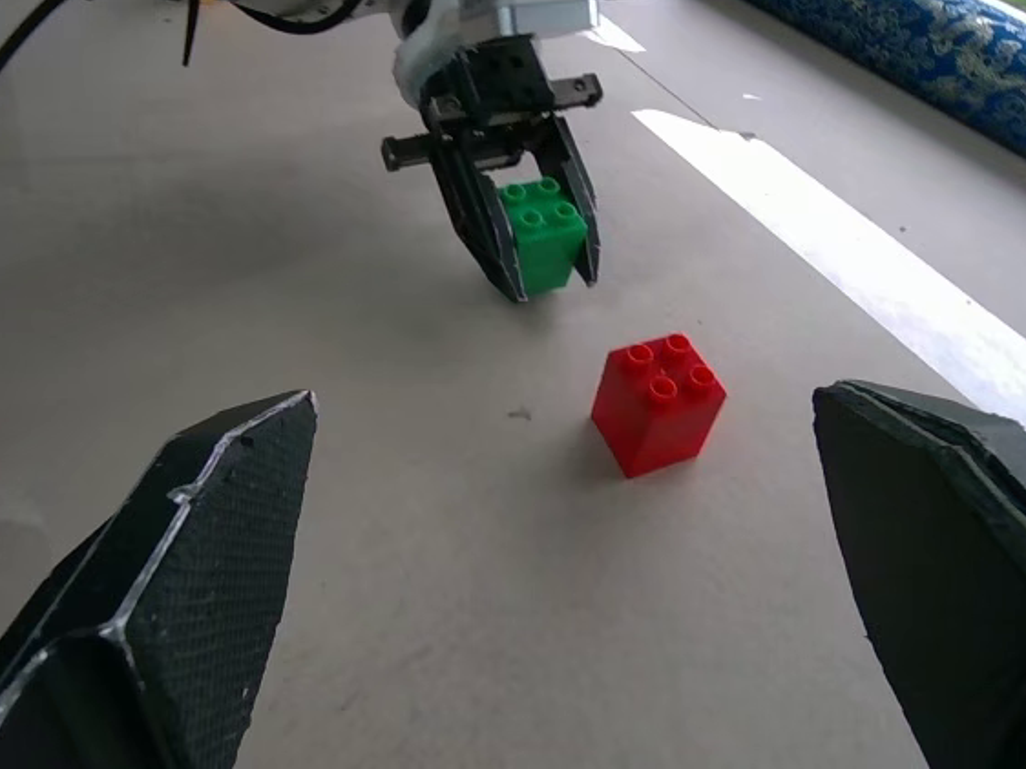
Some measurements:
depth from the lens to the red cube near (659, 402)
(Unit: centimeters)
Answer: About 21.7 centimeters.
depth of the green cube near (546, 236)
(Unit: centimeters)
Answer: About 26.8 centimeters.
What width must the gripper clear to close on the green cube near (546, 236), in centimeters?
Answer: Something like 2.9 centimeters.
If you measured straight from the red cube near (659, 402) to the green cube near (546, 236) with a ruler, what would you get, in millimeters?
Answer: Roughly 83 millimeters in a straight line.
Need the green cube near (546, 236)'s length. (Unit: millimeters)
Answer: It measures roughly 44 millimeters.
